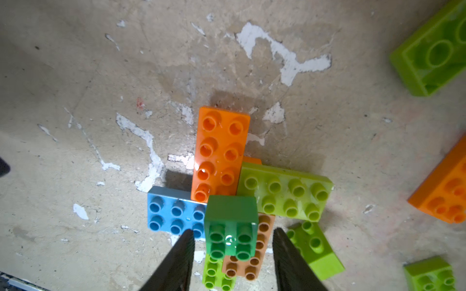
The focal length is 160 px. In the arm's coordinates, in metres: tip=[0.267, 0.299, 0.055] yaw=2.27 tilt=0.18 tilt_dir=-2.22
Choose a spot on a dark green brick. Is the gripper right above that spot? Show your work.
Dark green brick: at (230, 226)
Going straight down, the gripper lands at: (233, 236)
Offset right in the image ≈ -0.002 m
Offset up in the image ≈ 0.006 m
Image right, in the arm's axes = (cos(yaw), sin(yaw)) = (cos(2.27), sin(2.27)) = (-0.644, 0.765)
Image up, in the arm's axes = (-sin(yaw), cos(yaw)) = (-0.765, -0.644)
Move = offset right × image right + offset up × image up = -0.002 × (-0.644, 0.765) + 0.006 × (-0.765, -0.644) = (-0.003, -0.005) m
New position = tip + move = (0.267, 0.299) + (-0.003, -0.005) = (0.264, 0.294) m
Length of the move = √((-0.003)² + (-0.005)²) = 0.006 m
Lined up (within 0.02 m)? 0.006 < 0.02, so yes
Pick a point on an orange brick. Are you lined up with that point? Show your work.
Orange brick: at (221, 153)
Going straight down, the gripper lands at: (233, 236)
Offset right in the image ≈ -0.009 m
Offset up in the image ≈ 0.040 m
Image right, in the arm's axes = (cos(yaw), sin(yaw)) = (cos(2.27), sin(2.27)) = (-0.644, 0.765)
Image up, in the arm's axes = (-sin(yaw), cos(yaw)) = (-0.765, -0.644)
Move = offset right × image right + offset up × image up = -0.009 × (-0.644, 0.765) + 0.040 × (-0.765, -0.644) = (-0.025, -0.033) m
New position = tip + move = (0.267, 0.299) + (-0.025, -0.033) = (0.242, 0.266) m
Length of the move = √((-0.025)² + (-0.033)²) = 0.041 m
Lined up (within 0.02 m)? 0.041 ≥ 0.02, so no
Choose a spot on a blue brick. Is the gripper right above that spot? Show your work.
Blue brick: at (174, 211)
Going straight down, the gripper lands at: (233, 236)
Offset right in the image ≈ -0.045 m
Offset up in the image ≈ -0.004 m
Image right, in the arm's axes = (cos(yaw), sin(yaw)) = (cos(2.27), sin(2.27)) = (-0.644, 0.765)
Image up, in the arm's axes = (-sin(yaw), cos(yaw)) = (-0.765, -0.644)
Move = offset right × image right + offset up × image up = -0.045 × (-0.644, 0.765) + (-0.004) × (-0.765, -0.644) = (0.032, -0.032) m
New position = tip + move = (0.267, 0.299) + (0.032, -0.032) = (0.299, 0.267) m
Length of the move = √(0.032² + (-0.032)²) = 0.045 m
Lined up (within 0.02 m)? 0.045 ≥ 0.02, so no
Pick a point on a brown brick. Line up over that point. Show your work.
Brown brick: at (252, 266)
Going straight down, the gripper lands at: (233, 236)
Offset right in the image ≈ 0.015 m
Offset up in the image ≈ -0.054 m
Image right, in the arm's axes = (cos(yaw), sin(yaw)) = (cos(2.27), sin(2.27)) = (-0.644, 0.765)
Image up, in the arm's axes = (-sin(yaw), cos(yaw)) = (-0.765, -0.644)
Move = offset right × image right + offset up × image up = 0.015 × (-0.644, 0.765) + (-0.054) × (-0.765, -0.644) = (0.032, 0.046) m
New position = tip + move = (0.267, 0.299) + (0.032, 0.046) = (0.299, 0.345) m
Length of the move = √(0.032² + 0.046²) = 0.056 m
Lined up before moving (within 0.02 m)? 0.056 ≥ 0.02, so no
